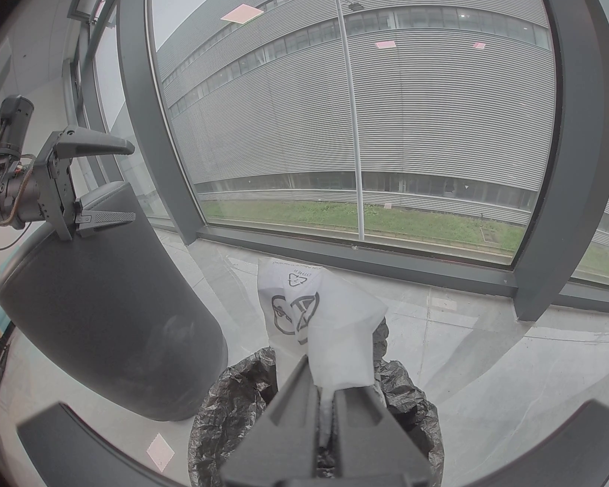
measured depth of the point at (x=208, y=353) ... 35.0 centimeters.
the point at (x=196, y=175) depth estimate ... 89.3 centimeters.
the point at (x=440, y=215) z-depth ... 45.2 centimeters.
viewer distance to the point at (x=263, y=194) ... 74.0 centimeters.
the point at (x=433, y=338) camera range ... 36.3 centimeters.
